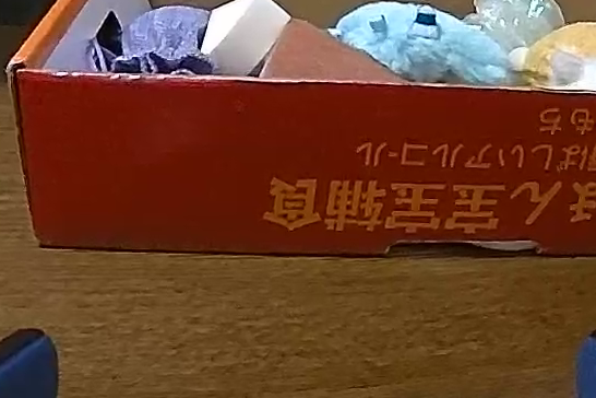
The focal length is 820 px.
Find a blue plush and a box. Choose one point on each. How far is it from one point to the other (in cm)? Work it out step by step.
Blue plush: at (424, 44), depth ≈ 37.1 cm
Box: at (127, 162), depth ≈ 27.6 cm
Gap in the image plane ≈ 12.4 cm
Depth gap = 37.1 - 27.6 = 9.5 cm
Straight-line distance = √(gap in the image plane² + depth gap²) = √(12.4² + 9.5²) = 15.6 cm
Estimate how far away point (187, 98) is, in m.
0.266
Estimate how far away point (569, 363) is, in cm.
25.1
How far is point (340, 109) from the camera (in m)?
0.271
